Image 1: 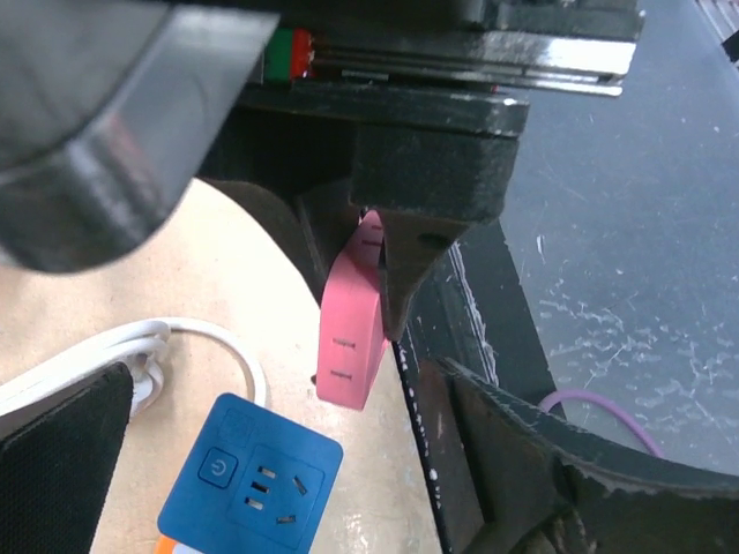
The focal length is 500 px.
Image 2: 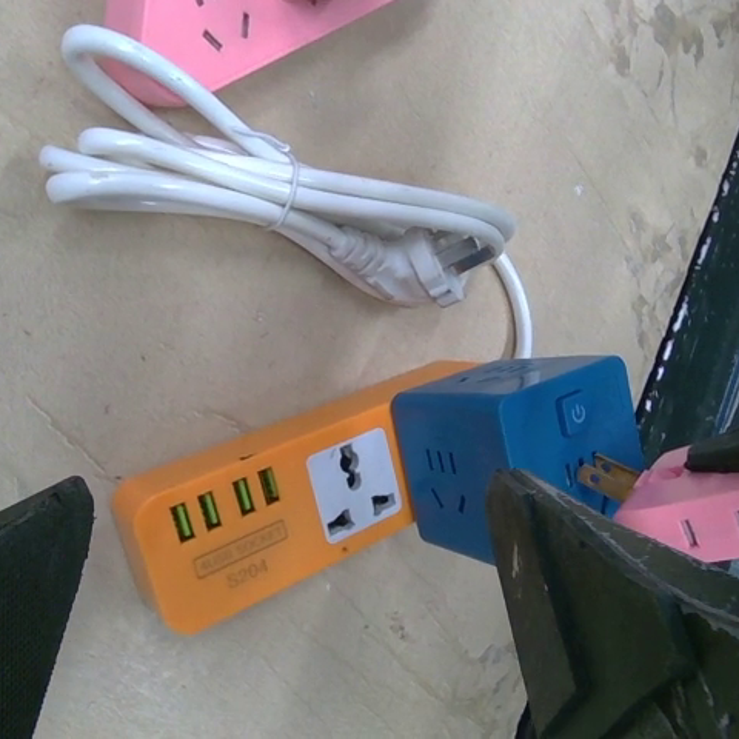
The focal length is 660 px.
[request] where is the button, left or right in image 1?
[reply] Left.
